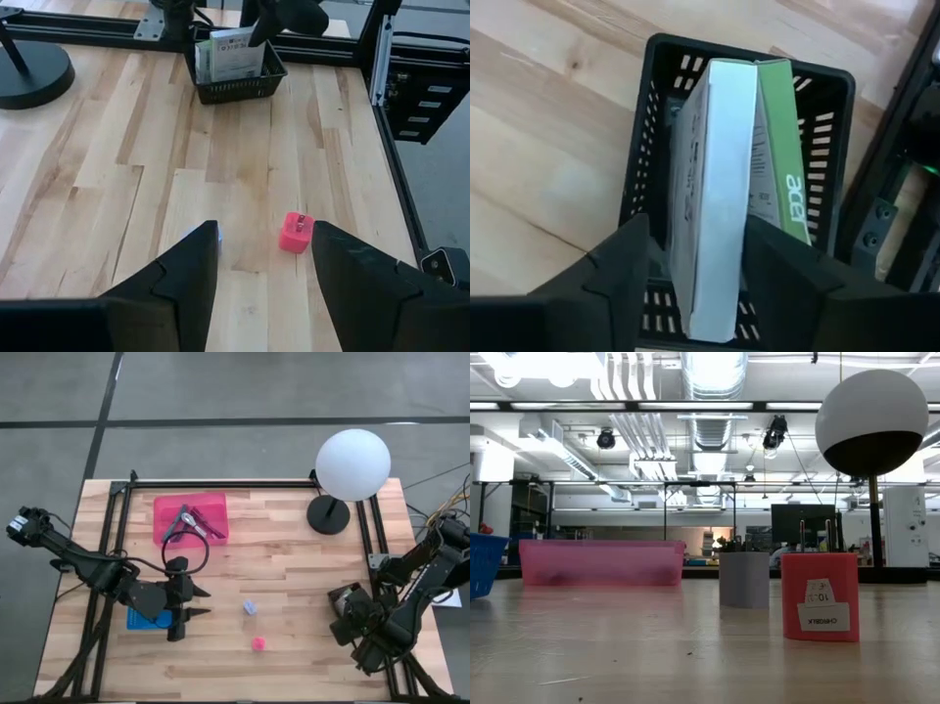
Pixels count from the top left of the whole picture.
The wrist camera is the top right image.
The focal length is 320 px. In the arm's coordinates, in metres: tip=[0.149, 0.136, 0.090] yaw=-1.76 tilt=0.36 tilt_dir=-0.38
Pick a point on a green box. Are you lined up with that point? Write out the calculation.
Green box: at (782, 148)
Spot straight below the gripper: (699, 231)
Offset right in the image ≈ 0.036 m
Offset up in the image ≈ 0.029 m
Image right, in the arm's axes = (cos(yaw), sin(yaw)) = (cos(-1.76), sin(-1.76)) = (-0.188, -0.982)
Image up, in the arm's axes = (-sin(yaw), cos(yaw)) = (0.982, -0.188)
Move = offset right · image right + offset up · image up = 0.036 · (-0.188, -0.982) + 0.029 · (0.982, -0.188) = (0.022, -0.041) m
Target = tip + move = (0.149, 0.136) + (0.022, -0.041) = (0.171, 0.095) m
Length of the move = √(0.022² + (-0.041)²) = 0.047 m
Lined up (within 0.02 m)? 0.047 ≥ 0.02, so no
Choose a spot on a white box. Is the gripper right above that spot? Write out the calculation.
White box: at (712, 187)
Spot straight below the gripper: (699, 231)
Offset right in the image ≈ 0.001 m
Offset up in the image ≈ 0.015 m
Image right, in the arm's axes = (cos(yaw), sin(yaw)) = (cos(-1.76), sin(-1.76)) = (-0.188, -0.982)
Image up, in the arm's axes = (-sin(yaw), cos(yaw)) = (0.982, -0.188)
Move = offset right · image right + offset up · image up = 0.001 · (-0.188, -0.982) + 0.015 · (0.982, -0.188) = (0.015, -0.004) m
Target = tip + move = (0.149, 0.136) + (0.015, -0.004) = (0.164, 0.132) m
Length of the move = √(0.015² + (-0.004)²) = 0.016 m
Lined up (within 0.02 m)? 0.016 < 0.02, so yes
